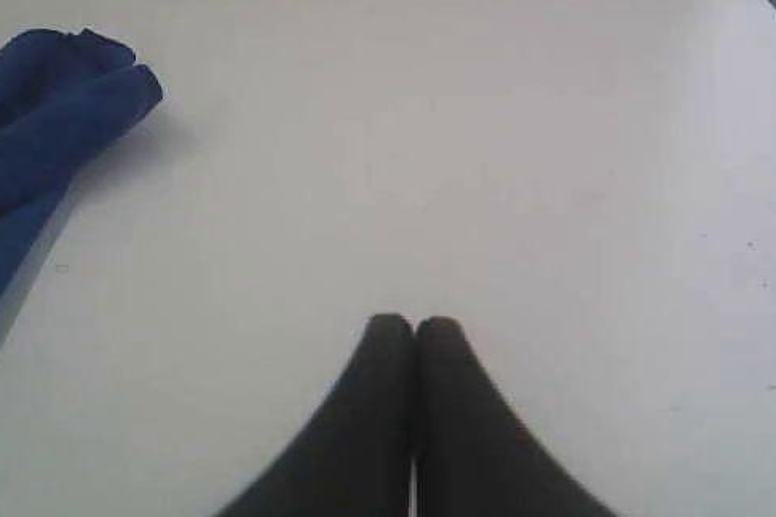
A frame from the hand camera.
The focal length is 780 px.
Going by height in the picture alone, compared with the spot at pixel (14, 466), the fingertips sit higher.
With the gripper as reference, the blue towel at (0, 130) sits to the left.
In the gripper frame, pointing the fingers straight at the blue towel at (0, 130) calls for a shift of 7.8 inches to the left and 1.8 inches down.
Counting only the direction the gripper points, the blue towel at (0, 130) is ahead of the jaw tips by 10.7 inches.
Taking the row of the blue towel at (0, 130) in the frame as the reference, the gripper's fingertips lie below it.
